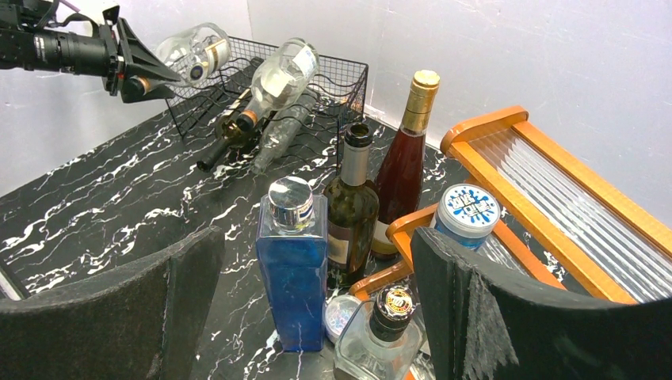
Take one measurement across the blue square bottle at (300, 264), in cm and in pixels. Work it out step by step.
Real size: about 5.8 cm
Opposite edges: (259, 263), (326, 265)
Size in the image = sqrt((326 - 259)^2 + (265 - 263)^2) = 67 px
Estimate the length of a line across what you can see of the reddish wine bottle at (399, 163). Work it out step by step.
Real size: about 5.1 cm
Opposite edges: (383, 161), (422, 167)
Size in the image = sqrt((422 - 383)^2 + (167 - 161)^2) = 39 px
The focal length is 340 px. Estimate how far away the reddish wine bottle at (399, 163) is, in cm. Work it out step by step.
Depth = focal length * real size / size in the image = 340 * 5.1 / 39 = 44.5 cm
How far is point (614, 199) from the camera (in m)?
0.300
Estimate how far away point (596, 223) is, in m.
0.289
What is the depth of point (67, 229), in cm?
59.2
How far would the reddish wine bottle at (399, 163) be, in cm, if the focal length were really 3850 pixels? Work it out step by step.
Depth = focal length * real size / size in the image = 3850 * 5.1 / 39 = 503.5 cm
